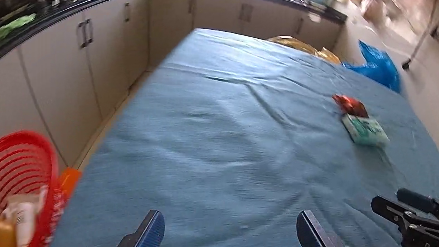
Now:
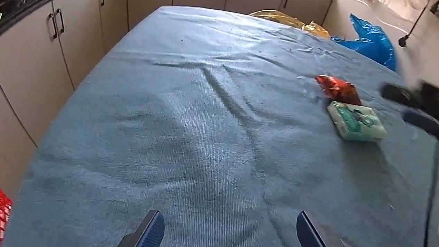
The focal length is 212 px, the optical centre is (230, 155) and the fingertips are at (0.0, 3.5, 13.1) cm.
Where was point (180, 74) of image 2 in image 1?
[229, 87]
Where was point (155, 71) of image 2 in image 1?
[209, 83]
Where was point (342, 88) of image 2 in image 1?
[353, 105]
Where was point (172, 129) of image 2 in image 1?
[231, 126]
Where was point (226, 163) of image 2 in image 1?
[275, 151]
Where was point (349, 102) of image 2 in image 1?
[359, 115]
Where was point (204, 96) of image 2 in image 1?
[251, 105]
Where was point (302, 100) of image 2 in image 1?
[322, 113]
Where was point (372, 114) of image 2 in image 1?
[377, 125]
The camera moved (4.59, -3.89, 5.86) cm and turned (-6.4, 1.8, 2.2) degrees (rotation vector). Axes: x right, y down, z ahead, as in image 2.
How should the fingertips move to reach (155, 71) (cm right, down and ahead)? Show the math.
In image 1: (209, 83)
Lens distortion: too large to triangulate
Depth: about 23.6 cm
Right of the camera: about -9.4 cm
Down from the camera: about -10.4 cm
Offset = (right, down, depth) - fingertips = (-9.4, -10.4, 23.6) - (0.0, 3.5, 13.1) = (-9.4, -13.9, 10.5) cm
Between the fingers? no
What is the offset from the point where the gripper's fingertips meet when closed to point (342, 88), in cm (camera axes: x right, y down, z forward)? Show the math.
In image 1: (353, 105)
Lens distortion: too large to triangulate
Depth: about 24.9 cm
Right of the camera: about 15.2 cm
Down from the camera: about -9.0 cm
Offset = (right, down, depth) - fingertips = (15.2, -9.0, 24.9) - (0.0, 3.5, 13.1) = (15.2, -12.5, 11.8) cm
Between the fingers? no
